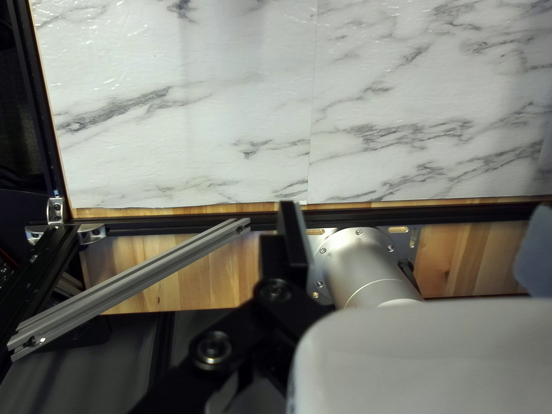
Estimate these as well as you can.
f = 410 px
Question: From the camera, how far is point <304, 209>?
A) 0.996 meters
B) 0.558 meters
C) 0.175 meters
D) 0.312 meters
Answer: B) 0.558 meters

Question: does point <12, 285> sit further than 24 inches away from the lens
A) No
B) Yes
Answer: A) No

